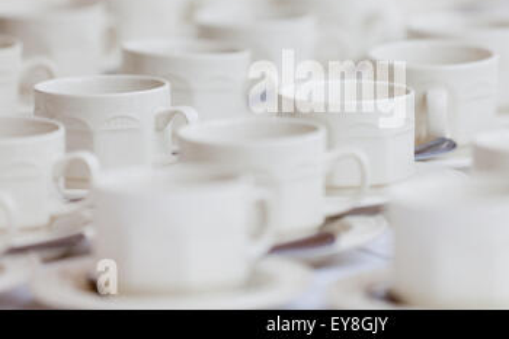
### 90 inches: is the white saucer at (252, 296) farther than that from the camera? Answer yes or no.
no

### Distance of point (124, 240) from camera < 90 inches? Answer yes or no.
yes

### Tell me how far into the scene the cup handle at (266, 224) sits, measured from the camera. Tell me briefly.
That's 38.1 inches.

### What distance is the blurred background cup at (277, 163) from the camera at? Tell me briefly.
The blurred background cup at (277, 163) sits about 39.2 inches away.

